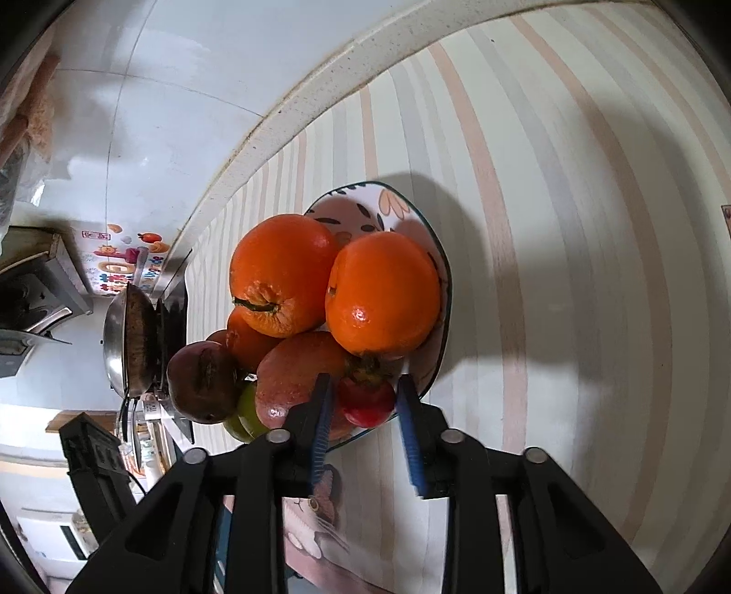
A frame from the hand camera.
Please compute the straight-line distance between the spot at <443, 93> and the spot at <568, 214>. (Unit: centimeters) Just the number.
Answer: 13
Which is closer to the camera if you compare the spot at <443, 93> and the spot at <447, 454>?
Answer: spot at <447, 454>
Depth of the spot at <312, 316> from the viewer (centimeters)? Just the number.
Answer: 15
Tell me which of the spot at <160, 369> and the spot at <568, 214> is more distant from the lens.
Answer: spot at <160, 369>
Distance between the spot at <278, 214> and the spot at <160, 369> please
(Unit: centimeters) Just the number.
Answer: 53
